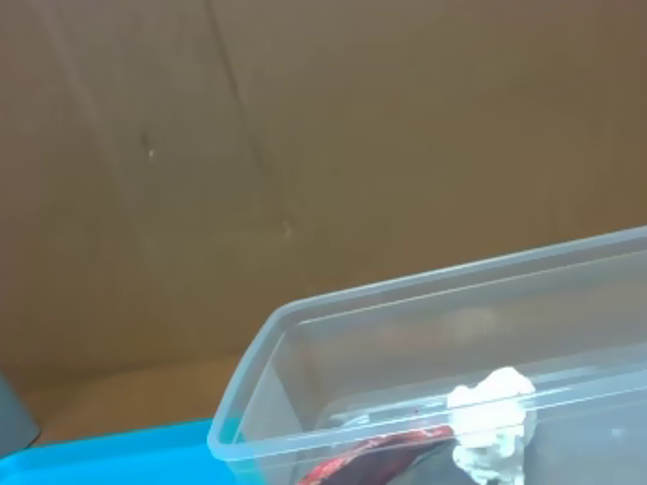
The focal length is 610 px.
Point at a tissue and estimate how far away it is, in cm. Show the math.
Position in the image: (491, 422)
Opposite edges: (455, 436), (532, 432)
Apparent span = sqrt((532 - 455)**2 + (436 - 432)**2) = 77 px
Real span ~ 3.6 cm
Depth = focal length * real span / apparent span = 610 * 3.6 / 77 = 28.5 cm
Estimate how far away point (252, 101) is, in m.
0.55
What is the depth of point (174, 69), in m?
0.54
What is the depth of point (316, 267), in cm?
62.2
